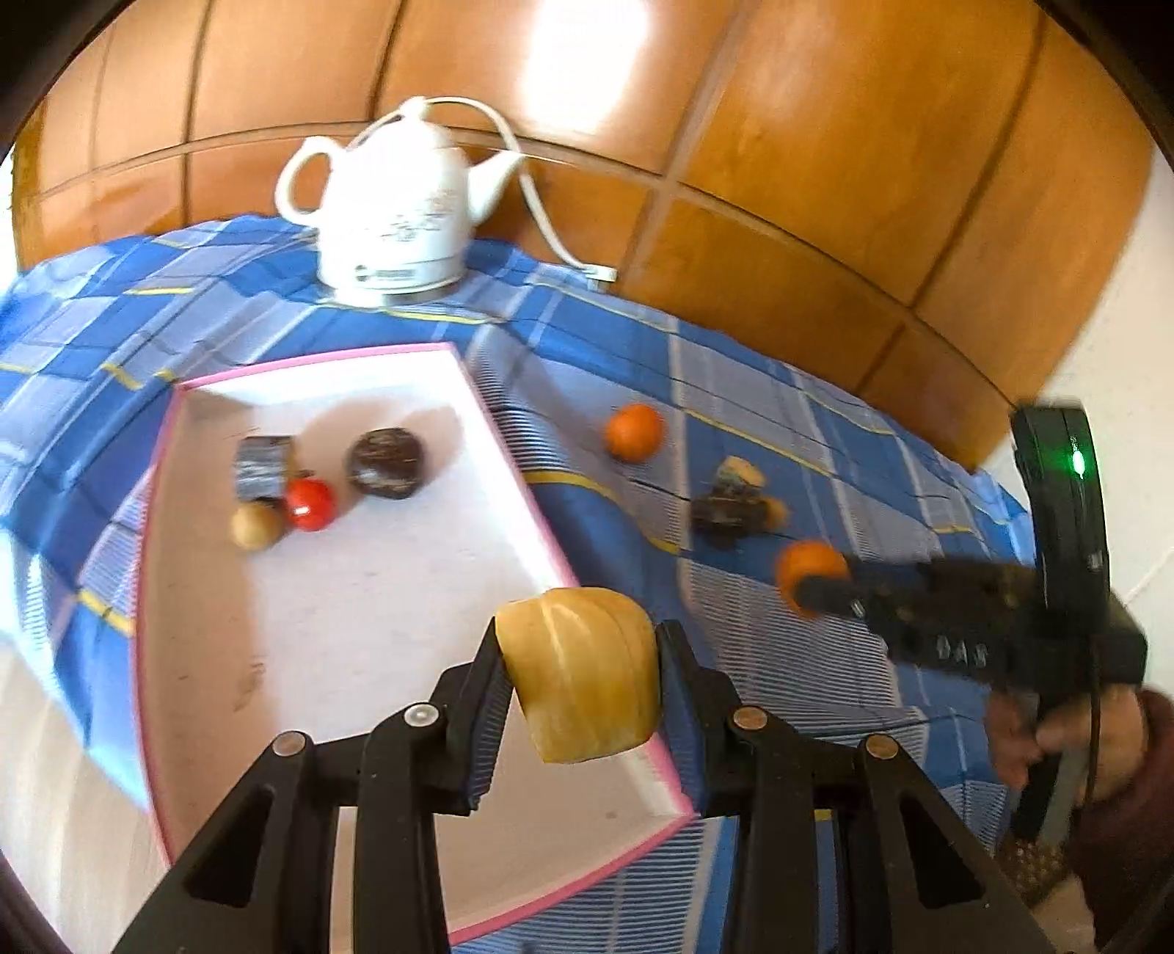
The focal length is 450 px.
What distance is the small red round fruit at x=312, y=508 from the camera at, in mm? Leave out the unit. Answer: 181
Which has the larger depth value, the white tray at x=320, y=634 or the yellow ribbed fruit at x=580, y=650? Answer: white tray
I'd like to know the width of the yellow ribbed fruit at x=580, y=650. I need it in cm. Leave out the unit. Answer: 3.5
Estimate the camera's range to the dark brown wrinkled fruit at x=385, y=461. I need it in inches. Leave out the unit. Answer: 8.2
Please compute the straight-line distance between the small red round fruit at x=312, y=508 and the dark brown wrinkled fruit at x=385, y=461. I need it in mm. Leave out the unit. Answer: 44
